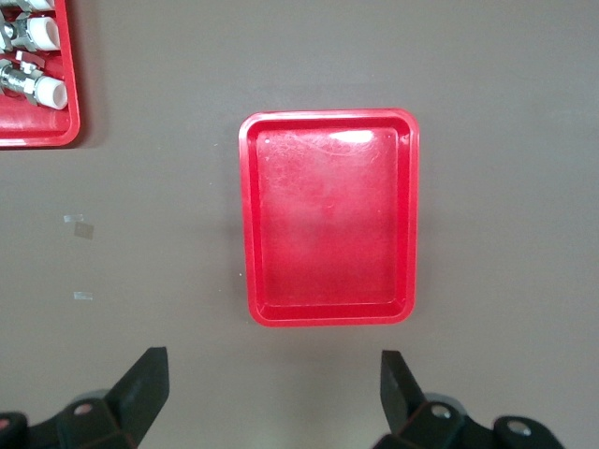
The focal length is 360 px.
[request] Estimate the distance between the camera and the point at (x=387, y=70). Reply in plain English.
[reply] The point at (x=387, y=70) is at a depth of 53.9 cm.
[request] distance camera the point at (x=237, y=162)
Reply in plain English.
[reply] The point at (x=237, y=162) has a depth from the camera of 56.4 cm.
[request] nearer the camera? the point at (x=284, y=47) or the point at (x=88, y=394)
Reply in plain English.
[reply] Of the point at (x=284, y=47) and the point at (x=88, y=394), the shallower in depth is the point at (x=284, y=47).
